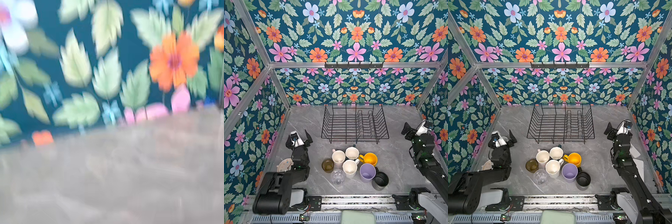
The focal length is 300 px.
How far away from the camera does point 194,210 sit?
341 millimetres

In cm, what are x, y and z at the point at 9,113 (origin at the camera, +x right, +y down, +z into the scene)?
(-16.1, 0.5, 50.0)

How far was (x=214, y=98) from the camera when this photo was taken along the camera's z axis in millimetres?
555

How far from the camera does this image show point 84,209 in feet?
1.197

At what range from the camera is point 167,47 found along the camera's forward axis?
0.498m

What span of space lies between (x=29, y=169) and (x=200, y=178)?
0.244 metres

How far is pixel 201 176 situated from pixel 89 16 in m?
0.266

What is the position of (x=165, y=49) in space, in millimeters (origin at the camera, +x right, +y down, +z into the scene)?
(90, -92, 500)

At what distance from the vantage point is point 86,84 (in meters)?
0.503

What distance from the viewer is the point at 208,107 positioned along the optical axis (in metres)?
0.512

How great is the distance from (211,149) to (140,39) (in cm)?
19.3

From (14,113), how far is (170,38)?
0.275m

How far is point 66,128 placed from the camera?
1.739 ft

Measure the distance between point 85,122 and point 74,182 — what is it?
0.143 m

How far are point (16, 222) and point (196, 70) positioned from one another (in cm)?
36.6

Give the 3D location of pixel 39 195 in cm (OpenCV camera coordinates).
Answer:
(-9.3, 10.6, 39.7)

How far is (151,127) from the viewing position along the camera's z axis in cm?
48.8

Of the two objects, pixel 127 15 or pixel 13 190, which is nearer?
pixel 13 190

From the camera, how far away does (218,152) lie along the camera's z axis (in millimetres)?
417
